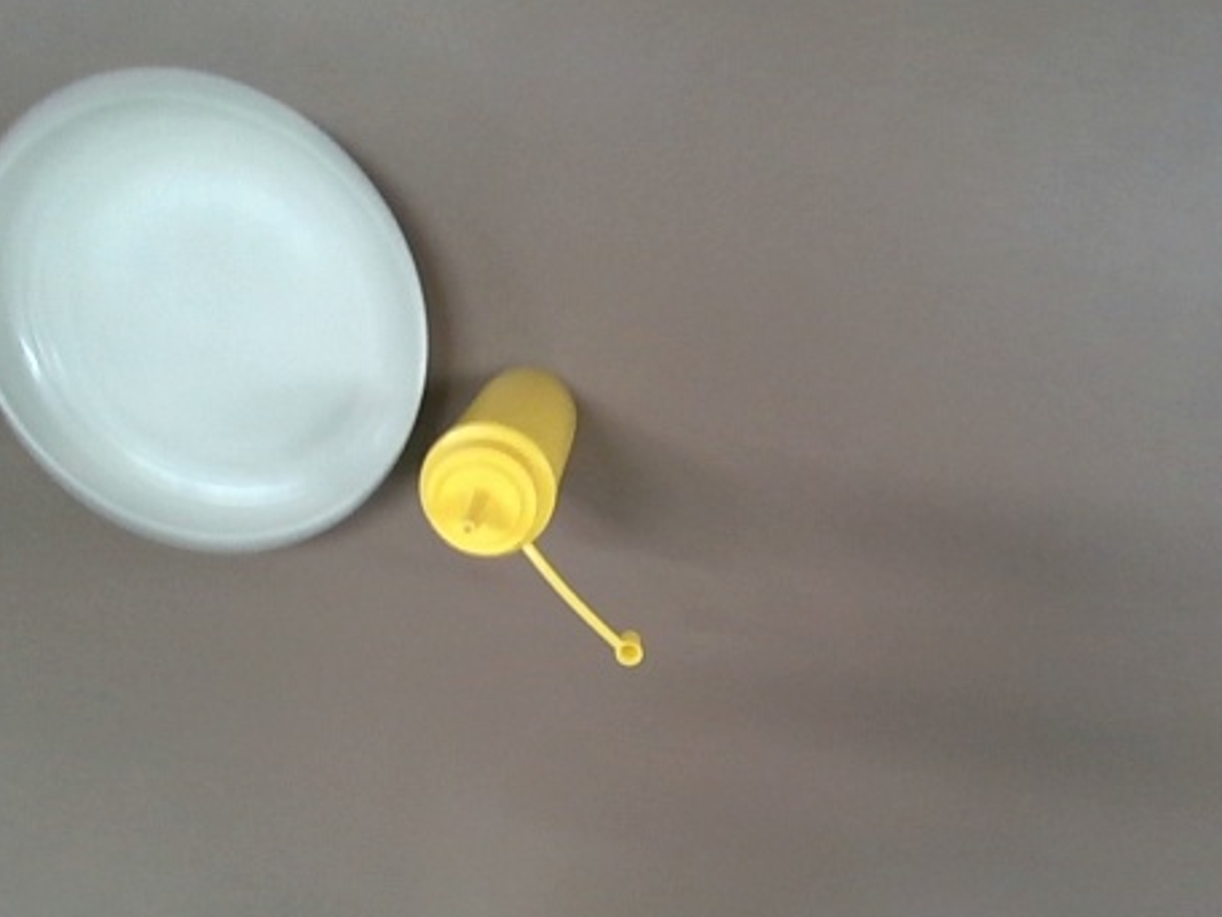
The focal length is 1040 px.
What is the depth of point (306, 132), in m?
0.418
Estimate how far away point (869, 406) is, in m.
0.480
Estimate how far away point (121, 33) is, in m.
0.418
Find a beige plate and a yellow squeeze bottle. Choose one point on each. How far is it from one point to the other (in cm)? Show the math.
Beige plate: at (191, 301), depth ≈ 45.5 cm
Yellow squeeze bottle: at (497, 457), depth ≈ 33.3 cm
Difference across the image ≈ 17.7 cm
Depth difference = 45.5 - 33.3 = 12.2 cm
Distance = sqrt(difference across the image^2 + depth difference^2) = sqrt(17.7^2 + 12.2^2) = 21.5 cm
